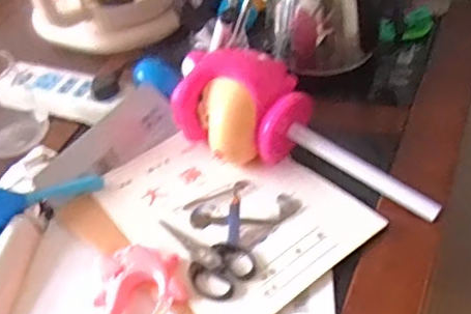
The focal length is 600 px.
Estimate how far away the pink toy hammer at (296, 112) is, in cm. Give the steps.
Opposite edges: (174, 113), (441, 206)
Actual size parallel to the image plane ≈ 29.0 cm
Size in the image = √((441 - 174)² + (206 - 113)²) = 283 px
Depth = focal length × actual size / size in the image = 600 × 29.0 / 283 = 61.5 cm
